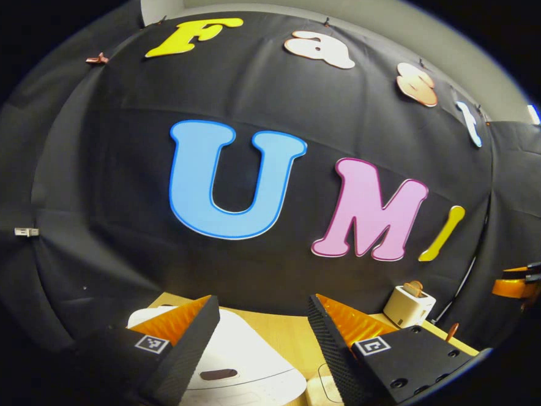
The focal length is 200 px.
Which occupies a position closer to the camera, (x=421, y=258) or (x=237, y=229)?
(x=237, y=229)

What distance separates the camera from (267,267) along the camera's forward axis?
0.51m

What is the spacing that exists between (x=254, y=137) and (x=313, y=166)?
0.16 meters

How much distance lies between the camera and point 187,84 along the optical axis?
1.288 feet

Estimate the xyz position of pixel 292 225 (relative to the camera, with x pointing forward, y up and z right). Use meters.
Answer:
(0.483, -0.064, 0.056)

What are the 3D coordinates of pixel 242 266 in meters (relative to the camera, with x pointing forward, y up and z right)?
(0.504, -0.197, -0.076)

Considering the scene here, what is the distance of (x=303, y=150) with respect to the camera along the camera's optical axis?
0.45 m

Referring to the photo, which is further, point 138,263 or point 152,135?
point 138,263

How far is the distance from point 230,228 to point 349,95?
0.52 m

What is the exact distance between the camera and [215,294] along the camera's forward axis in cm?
53.0

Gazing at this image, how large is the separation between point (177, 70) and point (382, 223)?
766 millimetres

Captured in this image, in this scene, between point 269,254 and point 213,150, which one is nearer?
point 213,150

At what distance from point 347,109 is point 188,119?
0.41m

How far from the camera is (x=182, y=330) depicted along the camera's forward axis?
78 mm

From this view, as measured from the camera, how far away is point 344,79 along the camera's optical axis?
16.87 inches

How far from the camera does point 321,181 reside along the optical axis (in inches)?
18.34

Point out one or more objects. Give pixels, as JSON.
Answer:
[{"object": "white rice cooker", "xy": [235, 365]}]

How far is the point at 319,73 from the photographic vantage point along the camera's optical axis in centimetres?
42.3
